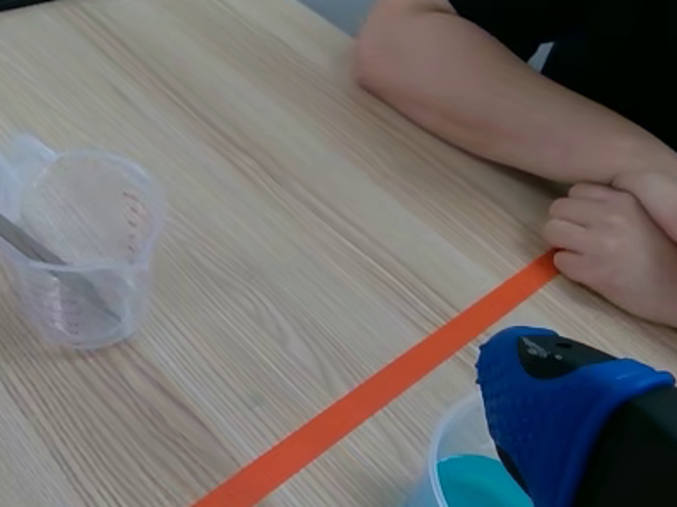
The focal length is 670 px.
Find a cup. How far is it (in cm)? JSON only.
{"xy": [93, 207], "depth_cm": 40.3}
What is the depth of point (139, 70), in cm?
58.9
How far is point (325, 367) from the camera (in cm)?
41.9
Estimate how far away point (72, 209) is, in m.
0.401
